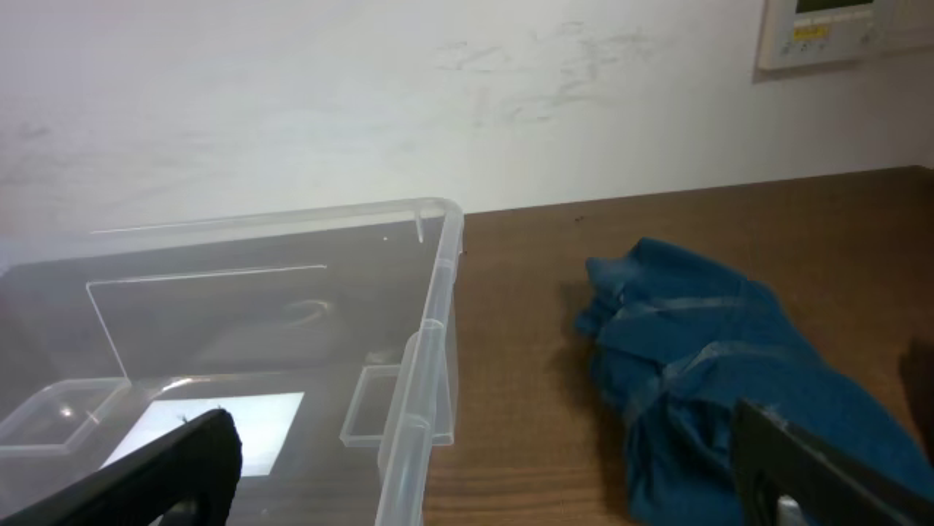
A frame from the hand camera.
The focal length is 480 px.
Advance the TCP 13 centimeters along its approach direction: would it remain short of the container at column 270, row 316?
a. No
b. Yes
b
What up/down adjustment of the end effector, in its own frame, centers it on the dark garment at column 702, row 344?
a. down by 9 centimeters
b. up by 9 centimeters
a
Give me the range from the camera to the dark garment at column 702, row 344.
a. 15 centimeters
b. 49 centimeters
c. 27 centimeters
c
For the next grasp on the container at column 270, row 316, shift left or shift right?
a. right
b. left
b
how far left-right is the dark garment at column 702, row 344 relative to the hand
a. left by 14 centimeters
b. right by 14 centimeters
b
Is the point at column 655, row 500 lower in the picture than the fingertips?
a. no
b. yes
b
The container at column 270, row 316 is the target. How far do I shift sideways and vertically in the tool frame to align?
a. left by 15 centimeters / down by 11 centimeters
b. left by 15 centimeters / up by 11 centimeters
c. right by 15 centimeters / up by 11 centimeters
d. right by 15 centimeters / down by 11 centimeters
a
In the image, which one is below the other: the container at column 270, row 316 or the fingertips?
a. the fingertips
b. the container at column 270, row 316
a
